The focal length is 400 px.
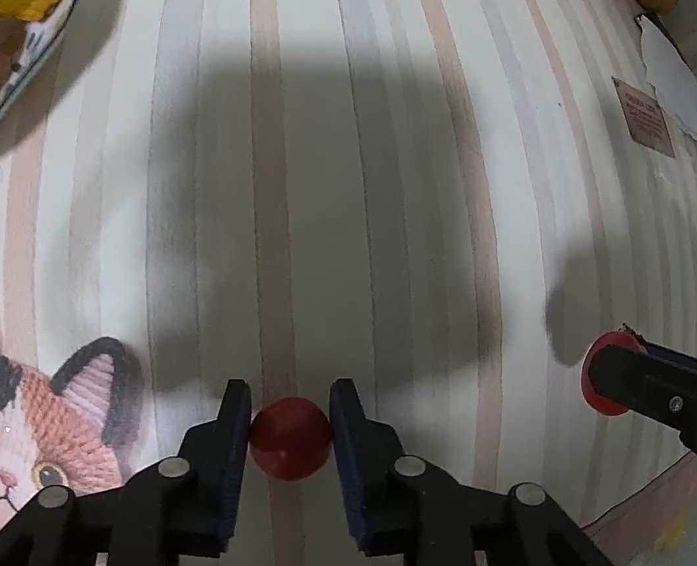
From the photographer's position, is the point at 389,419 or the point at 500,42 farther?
the point at 500,42

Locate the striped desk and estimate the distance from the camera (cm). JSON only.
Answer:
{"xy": [316, 103], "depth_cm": 14.3}

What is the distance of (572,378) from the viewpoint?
0.558 ft

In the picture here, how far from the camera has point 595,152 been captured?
0.621 feet

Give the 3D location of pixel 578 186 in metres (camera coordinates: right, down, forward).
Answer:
(0.122, -0.049, 0.181)

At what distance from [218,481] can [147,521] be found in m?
0.019

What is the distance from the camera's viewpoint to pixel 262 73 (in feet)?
0.452

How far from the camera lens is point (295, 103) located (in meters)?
0.140

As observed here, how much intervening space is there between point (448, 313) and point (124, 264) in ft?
0.390

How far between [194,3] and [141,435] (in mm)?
174

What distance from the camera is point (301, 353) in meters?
0.134

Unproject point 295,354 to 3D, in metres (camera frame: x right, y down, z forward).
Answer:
(-0.018, 0.024, 0.134)

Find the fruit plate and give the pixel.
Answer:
(22, 70)

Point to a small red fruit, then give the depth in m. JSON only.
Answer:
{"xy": [290, 445], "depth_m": 0.111}

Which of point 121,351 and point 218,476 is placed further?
point 121,351

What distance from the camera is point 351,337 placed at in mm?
140

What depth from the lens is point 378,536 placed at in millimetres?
66

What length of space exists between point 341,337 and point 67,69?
15.3 centimetres

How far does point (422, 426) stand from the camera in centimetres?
14.5

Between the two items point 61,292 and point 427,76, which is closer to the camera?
point 61,292
